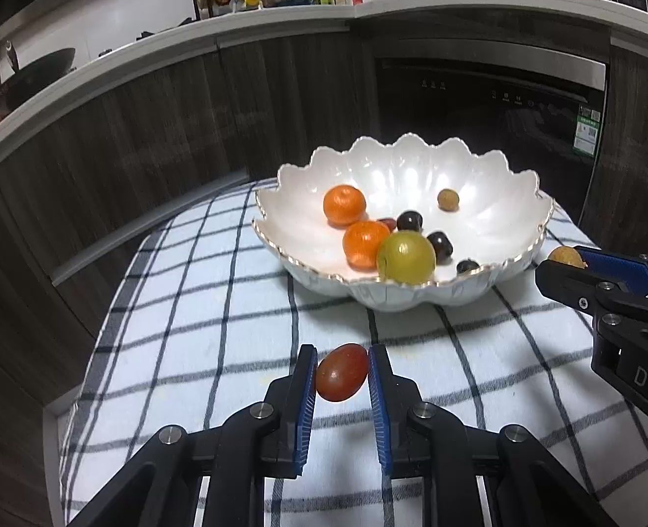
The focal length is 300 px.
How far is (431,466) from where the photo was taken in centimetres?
5.3

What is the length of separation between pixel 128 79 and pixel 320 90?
480 millimetres

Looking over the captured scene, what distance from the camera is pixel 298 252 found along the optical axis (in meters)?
0.282

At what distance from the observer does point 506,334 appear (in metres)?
0.198

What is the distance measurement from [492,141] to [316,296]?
53.7 cm

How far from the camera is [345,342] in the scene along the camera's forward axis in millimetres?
223

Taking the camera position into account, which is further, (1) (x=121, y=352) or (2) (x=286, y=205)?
(2) (x=286, y=205)

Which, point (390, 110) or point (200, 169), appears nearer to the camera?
point (200, 169)

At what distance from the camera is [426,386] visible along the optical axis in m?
0.182

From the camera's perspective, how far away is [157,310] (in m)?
0.278

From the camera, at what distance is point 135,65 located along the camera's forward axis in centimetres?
44.1

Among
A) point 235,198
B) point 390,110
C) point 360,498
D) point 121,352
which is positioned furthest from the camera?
point 390,110

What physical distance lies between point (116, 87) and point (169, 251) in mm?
432

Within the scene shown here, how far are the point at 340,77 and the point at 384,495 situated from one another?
0.863 m

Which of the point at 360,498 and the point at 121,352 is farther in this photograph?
the point at 121,352

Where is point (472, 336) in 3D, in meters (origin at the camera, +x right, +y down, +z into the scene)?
(0.112, 0.054, 0.205)

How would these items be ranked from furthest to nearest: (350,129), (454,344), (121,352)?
(350,129), (121,352), (454,344)

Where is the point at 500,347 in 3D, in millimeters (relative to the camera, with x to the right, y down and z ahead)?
(129, 62, 190)

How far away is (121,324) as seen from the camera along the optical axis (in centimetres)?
26.5

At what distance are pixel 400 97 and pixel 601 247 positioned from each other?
59.7cm

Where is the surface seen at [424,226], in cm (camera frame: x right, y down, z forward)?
(10.7, -4.0, 31.1)

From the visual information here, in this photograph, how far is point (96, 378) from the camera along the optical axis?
0.697ft

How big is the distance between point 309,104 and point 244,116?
178 millimetres
